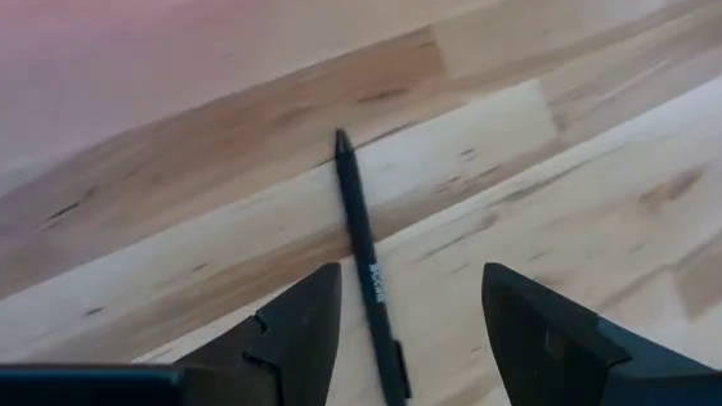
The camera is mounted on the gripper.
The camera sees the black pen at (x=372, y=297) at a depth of 19.6 centimeters.
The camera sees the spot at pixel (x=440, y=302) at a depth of 20.6 centimeters.
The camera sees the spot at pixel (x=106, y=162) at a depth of 17.4 centimeters.
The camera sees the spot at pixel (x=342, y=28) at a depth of 19.8 centimeters.
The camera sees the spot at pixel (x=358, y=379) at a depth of 19.6 centimeters.
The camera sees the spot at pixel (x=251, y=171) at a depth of 18.7 centimeters.
